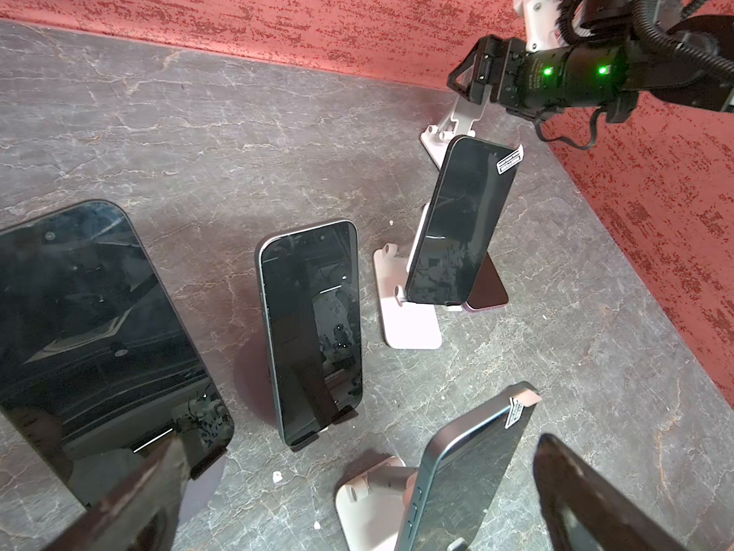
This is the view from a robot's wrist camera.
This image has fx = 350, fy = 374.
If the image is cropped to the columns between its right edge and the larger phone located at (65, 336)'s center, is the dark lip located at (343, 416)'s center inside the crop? yes
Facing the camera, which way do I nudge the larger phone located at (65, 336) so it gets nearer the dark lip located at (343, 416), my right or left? left
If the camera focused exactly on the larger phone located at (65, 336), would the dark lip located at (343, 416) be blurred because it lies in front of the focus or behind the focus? behind the focus
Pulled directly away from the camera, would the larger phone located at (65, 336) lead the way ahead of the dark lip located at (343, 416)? no
